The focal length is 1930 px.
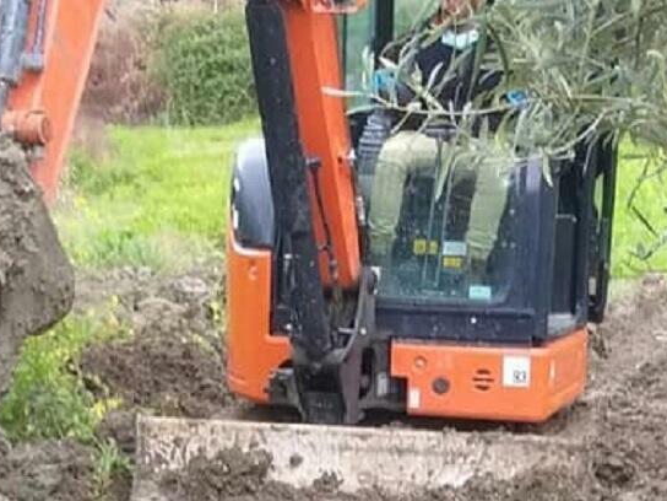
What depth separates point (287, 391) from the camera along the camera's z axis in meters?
7.35

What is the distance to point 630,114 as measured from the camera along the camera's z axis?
2.92 metres

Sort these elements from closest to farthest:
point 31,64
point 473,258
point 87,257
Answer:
1. point 31,64
2. point 473,258
3. point 87,257

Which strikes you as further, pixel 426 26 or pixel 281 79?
pixel 281 79

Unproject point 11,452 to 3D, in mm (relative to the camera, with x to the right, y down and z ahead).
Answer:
(-1102, 691, 6613)

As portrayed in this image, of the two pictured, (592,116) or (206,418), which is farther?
(206,418)

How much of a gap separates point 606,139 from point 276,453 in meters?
3.33

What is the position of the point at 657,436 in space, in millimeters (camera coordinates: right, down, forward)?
(1380, 791, 8238)

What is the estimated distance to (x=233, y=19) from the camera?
2309 cm

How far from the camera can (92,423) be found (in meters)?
7.33

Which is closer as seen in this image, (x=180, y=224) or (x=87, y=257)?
(x=87, y=257)

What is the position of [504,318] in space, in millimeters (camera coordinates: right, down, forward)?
(635, 252, 7177)

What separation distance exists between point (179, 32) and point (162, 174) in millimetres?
4801

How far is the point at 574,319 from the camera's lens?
304 inches

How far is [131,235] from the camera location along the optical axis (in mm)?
13755

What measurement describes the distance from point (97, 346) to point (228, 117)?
1446 centimetres

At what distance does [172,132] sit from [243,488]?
15631 millimetres

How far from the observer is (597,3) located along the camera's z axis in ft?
9.37

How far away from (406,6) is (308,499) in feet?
6.43

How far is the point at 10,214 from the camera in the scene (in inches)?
207

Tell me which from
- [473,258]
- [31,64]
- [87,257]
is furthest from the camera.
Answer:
[87,257]

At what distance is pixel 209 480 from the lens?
6.73 meters

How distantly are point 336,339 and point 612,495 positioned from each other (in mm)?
1156
